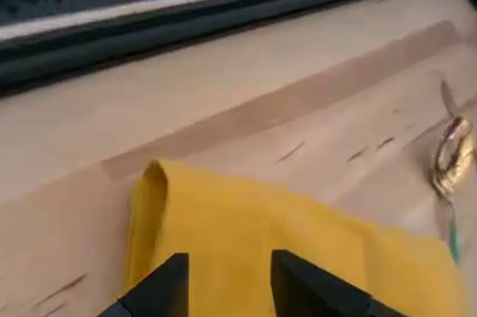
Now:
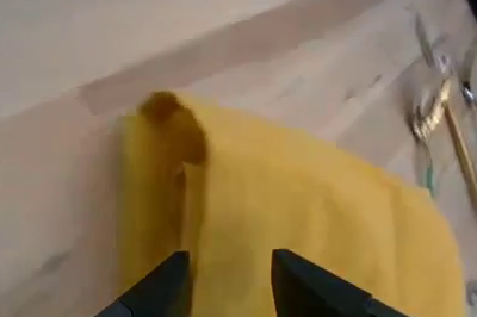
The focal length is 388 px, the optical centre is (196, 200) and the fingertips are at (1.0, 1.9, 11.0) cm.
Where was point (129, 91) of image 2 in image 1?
[139, 162]
